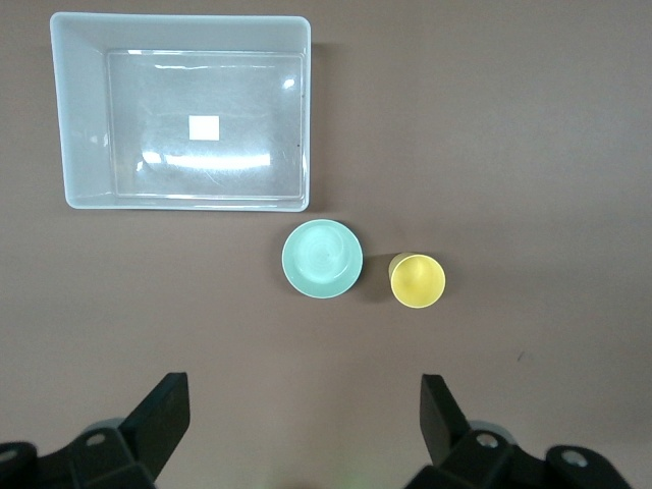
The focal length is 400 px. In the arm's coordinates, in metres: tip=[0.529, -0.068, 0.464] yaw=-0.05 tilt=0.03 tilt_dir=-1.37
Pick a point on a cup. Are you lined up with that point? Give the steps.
Cup: pixel (418, 277)
Where the gripper would land: (320, 252)
Error right in the picture ≈ 0.145 m
Error up in the picture ≈ -0.035 m
Picture right, in the arm's axes = (cos(yaw), sin(yaw)) = (cos(-0.05), sin(-0.05)) = (0.999, -0.050)
Picture up, in the arm's axes = (-sin(yaw), cos(yaw)) = (0.050, 0.999)
Move = error right × picture right + error up × picture up = 0.145 × (0.999, -0.050) + (-0.035) × (0.050, 0.999) = (0.143, -0.042) m
Target = tip + move = (0.529, -0.068) + (0.143, -0.042) = (0.672, -0.110) m
Length of the move = √(0.143² + (-0.042)²) = 0.149 m
Lined up (within 0.02 m)? 0.149 ≥ 0.02, so no
